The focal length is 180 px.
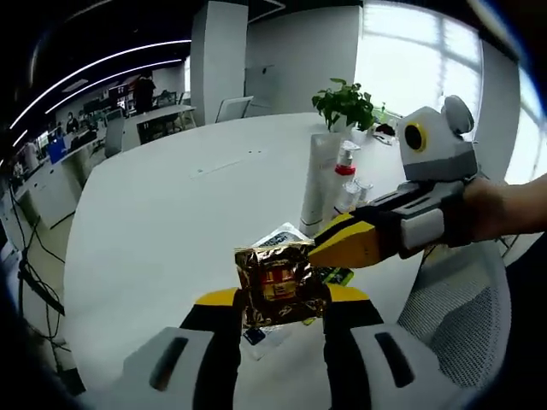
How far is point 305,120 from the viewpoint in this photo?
3.939 ft

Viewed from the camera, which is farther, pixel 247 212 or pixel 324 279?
pixel 247 212

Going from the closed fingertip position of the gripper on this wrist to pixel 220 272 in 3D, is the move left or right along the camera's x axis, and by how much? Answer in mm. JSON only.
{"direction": "left", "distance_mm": 87}

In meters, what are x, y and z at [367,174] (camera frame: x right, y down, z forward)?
(0.308, -0.103, 0.563)

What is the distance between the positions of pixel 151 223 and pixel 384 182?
2.241 ft

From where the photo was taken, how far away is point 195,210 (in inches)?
14.74

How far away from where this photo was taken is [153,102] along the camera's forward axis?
2.729 meters

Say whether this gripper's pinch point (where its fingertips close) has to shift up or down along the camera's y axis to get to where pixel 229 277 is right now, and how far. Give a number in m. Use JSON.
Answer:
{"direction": "down", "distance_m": 0.063}

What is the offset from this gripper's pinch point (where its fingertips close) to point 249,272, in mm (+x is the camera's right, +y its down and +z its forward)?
(-18, -1, 1)

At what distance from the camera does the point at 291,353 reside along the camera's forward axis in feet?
0.560

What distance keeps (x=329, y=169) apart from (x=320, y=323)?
0.224 metres

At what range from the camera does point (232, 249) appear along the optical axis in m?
0.301

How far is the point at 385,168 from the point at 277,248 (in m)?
0.686

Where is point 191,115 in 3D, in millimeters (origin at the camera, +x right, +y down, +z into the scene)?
(-1304, -1338, 2261)

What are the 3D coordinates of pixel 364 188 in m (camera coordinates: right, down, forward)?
(0.132, -0.025, 0.252)

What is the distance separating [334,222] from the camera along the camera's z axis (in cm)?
14.4

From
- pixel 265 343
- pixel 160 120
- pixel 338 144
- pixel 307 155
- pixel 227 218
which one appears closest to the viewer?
pixel 265 343

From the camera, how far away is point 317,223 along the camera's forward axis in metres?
0.316

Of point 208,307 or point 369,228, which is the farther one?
point 369,228

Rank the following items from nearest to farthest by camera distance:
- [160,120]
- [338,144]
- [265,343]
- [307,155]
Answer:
[265,343]
[338,144]
[307,155]
[160,120]

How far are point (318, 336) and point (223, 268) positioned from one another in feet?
0.582

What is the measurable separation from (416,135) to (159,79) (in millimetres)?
6790

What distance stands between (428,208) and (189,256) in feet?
1.080

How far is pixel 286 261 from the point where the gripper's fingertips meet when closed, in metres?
0.013

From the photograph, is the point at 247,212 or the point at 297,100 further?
the point at 297,100

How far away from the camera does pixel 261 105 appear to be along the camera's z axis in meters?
3.187

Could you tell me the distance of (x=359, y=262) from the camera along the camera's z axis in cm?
11.0
